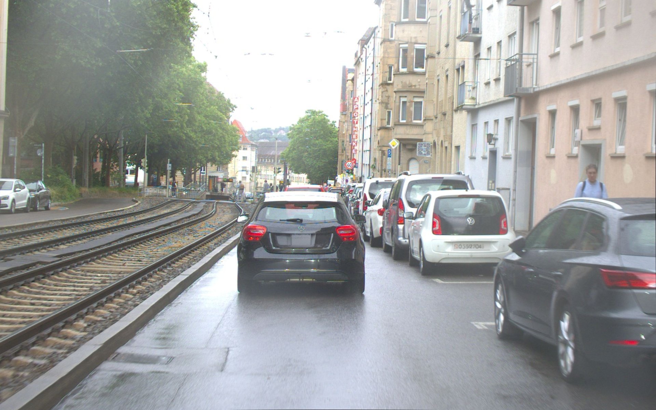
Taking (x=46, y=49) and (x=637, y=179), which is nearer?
(x=637, y=179)

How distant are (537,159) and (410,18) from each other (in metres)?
43.7

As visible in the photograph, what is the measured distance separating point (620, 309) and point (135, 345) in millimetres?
4841

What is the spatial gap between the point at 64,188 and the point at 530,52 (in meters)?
39.3

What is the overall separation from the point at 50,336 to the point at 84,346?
73 cm

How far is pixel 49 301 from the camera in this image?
15.2 metres

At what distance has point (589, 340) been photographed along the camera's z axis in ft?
28.6

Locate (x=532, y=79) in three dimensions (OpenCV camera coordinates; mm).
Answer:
(6366, -3732, 36113)

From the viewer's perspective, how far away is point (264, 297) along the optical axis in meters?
15.5

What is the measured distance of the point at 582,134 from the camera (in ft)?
96.7

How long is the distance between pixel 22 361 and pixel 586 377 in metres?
4.61

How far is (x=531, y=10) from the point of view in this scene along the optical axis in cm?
3642

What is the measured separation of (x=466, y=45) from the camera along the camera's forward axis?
52763 mm

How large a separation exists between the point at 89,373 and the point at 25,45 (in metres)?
66.7

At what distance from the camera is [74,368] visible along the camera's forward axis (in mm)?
8720

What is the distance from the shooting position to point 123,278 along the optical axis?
18935mm

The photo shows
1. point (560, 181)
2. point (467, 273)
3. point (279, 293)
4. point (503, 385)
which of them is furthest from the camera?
point (560, 181)

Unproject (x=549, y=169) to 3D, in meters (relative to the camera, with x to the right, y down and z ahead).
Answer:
(6.35, -0.87, 33.19)

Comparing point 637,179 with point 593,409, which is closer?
point 593,409

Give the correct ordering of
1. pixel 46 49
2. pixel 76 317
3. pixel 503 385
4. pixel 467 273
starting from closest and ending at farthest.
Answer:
pixel 503 385
pixel 76 317
pixel 467 273
pixel 46 49

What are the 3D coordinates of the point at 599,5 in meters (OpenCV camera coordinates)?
(6.51, -4.61, 27.82)

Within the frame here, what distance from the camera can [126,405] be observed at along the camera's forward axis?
8.04 metres

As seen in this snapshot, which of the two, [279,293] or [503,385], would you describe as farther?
[279,293]
